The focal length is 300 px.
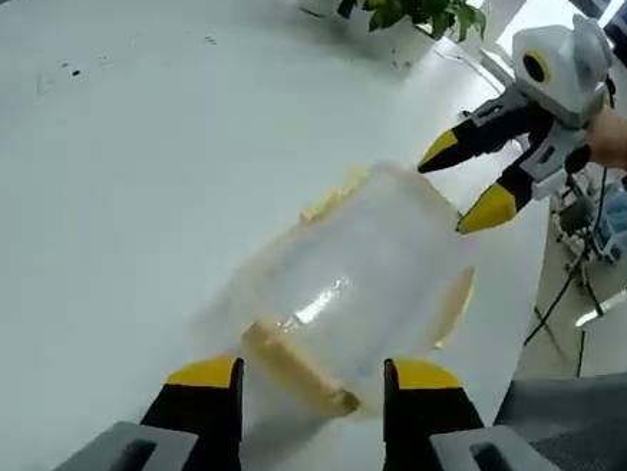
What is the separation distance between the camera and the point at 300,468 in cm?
15.6

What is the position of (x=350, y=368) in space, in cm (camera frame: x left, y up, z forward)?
(-2.7, -9.8, 20.8)

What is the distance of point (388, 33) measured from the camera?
1.709 ft

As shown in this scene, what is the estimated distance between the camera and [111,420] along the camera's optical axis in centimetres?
12.8

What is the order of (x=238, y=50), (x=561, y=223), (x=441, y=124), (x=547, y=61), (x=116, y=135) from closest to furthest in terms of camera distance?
(x=547, y=61), (x=116, y=135), (x=238, y=50), (x=441, y=124), (x=561, y=223)

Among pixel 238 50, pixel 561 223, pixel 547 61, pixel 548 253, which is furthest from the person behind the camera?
pixel 561 223

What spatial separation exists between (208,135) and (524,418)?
1.441 ft

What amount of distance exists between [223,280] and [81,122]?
0.220 metres

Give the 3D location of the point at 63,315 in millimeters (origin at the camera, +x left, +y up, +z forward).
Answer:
(166, -56, 146)

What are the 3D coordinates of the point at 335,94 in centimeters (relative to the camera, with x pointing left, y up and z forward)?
(-3.1, 20.4, 40.7)

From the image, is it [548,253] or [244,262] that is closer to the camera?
[244,262]

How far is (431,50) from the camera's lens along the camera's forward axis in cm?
86.8

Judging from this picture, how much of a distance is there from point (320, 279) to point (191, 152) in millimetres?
161

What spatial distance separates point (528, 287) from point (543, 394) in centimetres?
17.8

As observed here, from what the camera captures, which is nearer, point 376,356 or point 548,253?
point 376,356

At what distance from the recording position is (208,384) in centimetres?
8.6

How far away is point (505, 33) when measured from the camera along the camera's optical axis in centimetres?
309.1

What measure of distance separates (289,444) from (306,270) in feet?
0.434

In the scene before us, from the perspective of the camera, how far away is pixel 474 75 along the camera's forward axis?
0.965 metres

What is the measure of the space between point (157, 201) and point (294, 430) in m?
0.196

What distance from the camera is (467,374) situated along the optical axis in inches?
9.53

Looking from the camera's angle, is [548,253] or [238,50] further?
[548,253]

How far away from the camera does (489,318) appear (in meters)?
0.291
